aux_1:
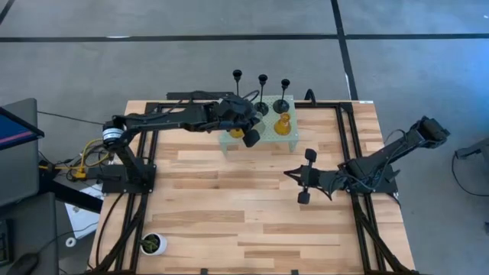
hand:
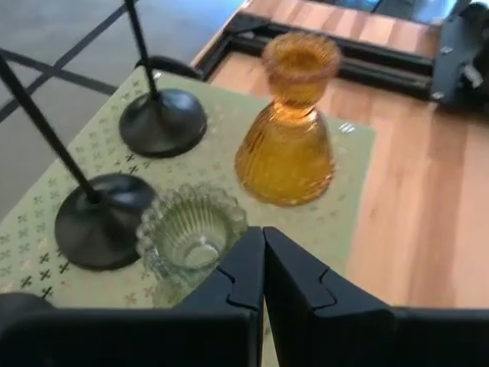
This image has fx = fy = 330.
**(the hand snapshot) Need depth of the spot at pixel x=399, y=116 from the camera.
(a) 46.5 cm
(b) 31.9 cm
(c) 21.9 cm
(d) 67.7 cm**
a

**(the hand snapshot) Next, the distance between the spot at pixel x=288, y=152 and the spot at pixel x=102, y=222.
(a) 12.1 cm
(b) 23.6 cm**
a

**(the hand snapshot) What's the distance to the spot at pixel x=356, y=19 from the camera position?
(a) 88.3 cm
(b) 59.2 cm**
b

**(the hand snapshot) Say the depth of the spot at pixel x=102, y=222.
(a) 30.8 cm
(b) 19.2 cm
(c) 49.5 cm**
b

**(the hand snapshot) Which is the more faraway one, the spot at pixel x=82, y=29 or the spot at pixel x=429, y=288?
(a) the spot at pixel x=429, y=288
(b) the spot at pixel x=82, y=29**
b

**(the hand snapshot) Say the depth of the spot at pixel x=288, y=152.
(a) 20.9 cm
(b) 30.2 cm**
a

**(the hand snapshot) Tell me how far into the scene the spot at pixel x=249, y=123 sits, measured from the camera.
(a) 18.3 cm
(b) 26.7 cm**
b

